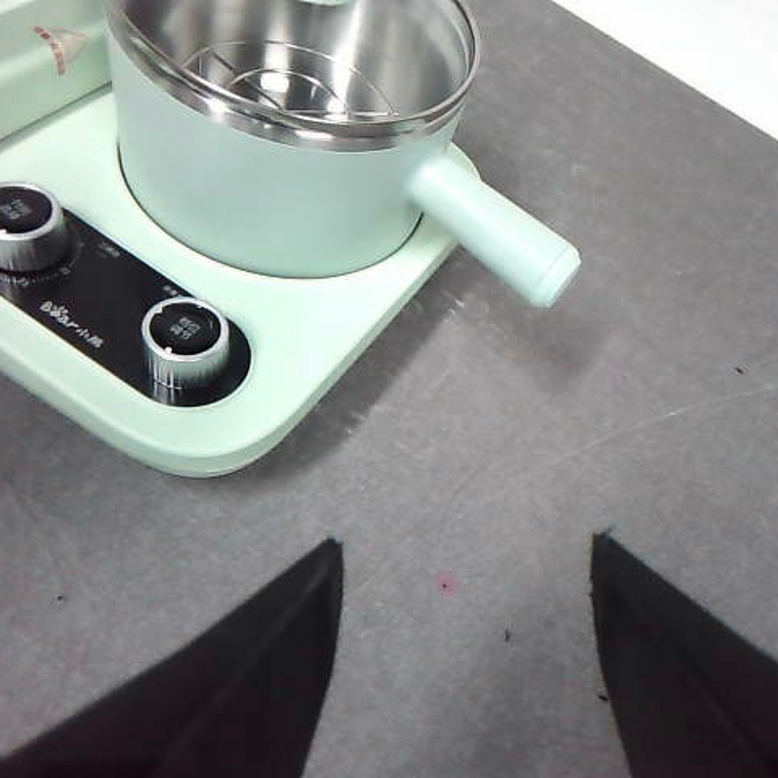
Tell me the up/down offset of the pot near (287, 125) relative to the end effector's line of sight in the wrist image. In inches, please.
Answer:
2.5 inches up
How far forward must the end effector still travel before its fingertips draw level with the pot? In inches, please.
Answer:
7.4 inches
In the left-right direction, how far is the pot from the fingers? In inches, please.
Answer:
2.6 inches left
